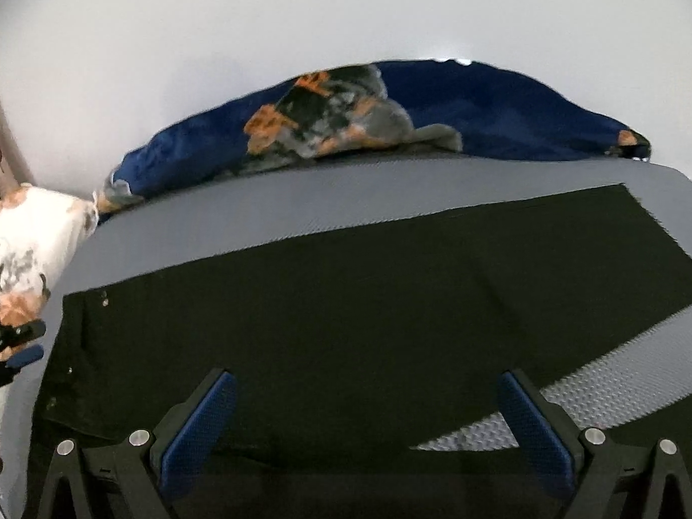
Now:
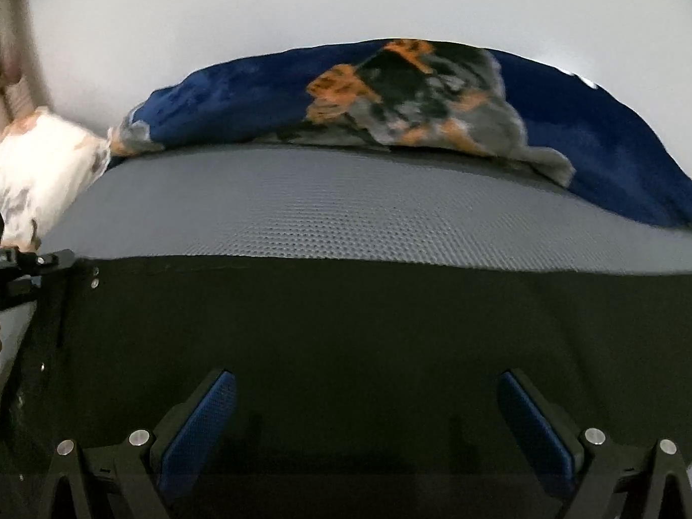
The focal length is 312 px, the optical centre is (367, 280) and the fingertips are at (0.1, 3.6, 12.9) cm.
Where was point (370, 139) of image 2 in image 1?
[298, 156]
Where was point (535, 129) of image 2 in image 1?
[418, 113]
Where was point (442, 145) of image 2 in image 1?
[351, 147]
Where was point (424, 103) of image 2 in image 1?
[329, 119]
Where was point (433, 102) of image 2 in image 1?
[336, 116]
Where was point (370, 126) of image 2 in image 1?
[295, 147]
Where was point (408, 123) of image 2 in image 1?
[322, 137]
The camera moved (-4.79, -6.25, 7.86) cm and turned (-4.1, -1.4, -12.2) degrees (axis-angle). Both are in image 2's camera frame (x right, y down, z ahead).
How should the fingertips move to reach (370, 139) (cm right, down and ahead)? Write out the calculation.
Match in image 1: (298, 156)
Lens distortion: too large to triangulate
Depth ≈ 30.8 cm
Right of the camera ≈ 0.4 cm
Down from the camera ≈ -15.0 cm
From the fingertips = (right, down, depth) - fingertips = (0.4, -15.0, 30.8) - (0.1, 3.6, 12.9) = (0.3, -18.6, 17.9) cm
Would the fingertips close on that exact spot? no
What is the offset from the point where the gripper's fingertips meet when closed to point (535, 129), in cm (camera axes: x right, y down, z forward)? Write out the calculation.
Match in image 1: (418, 113)
Lens distortion: too large to triangulate
Depth ≈ 24.3 cm
Right of the camera ≈ 16.3 cm
Down from the camera ≈ -14.6 cm
From the fingertips = (right, down, depth) - fingertips = (16.3, -14.6, 24.3) - (0.1, 3.6, 12.9) = (16.2, -18.2, 11.4) cm
Would the fingertips close on that exact spot? no
